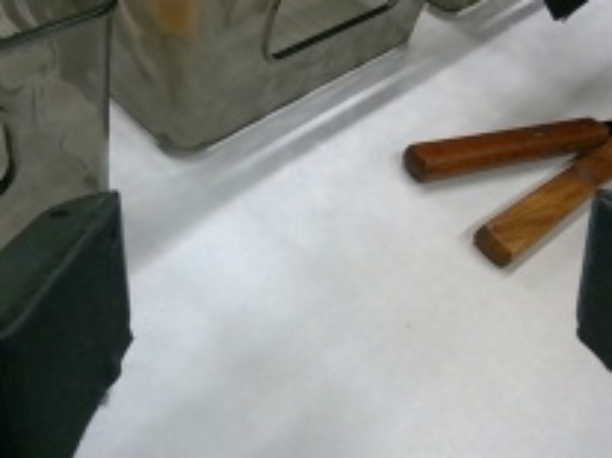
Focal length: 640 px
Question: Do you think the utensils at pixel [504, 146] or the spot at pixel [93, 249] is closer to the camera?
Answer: spot at pixel [93, 249]

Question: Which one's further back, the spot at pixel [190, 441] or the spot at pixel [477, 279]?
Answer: spot at pixel [477, 279]

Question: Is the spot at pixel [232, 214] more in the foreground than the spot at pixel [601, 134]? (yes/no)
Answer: yes

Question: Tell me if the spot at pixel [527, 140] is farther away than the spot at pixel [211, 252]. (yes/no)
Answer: yes

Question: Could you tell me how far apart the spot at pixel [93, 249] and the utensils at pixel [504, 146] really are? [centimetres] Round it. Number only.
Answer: 21

